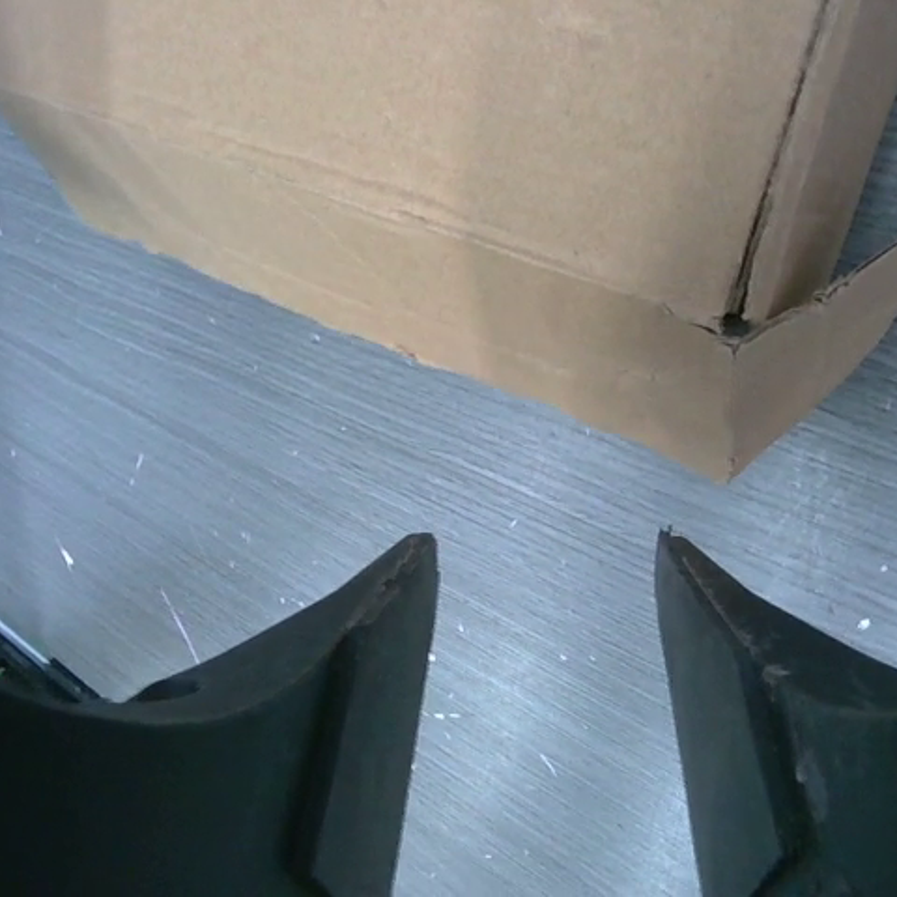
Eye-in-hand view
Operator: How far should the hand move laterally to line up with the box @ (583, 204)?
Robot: 0.3 inches to the right
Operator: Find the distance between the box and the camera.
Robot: 5.4 inches
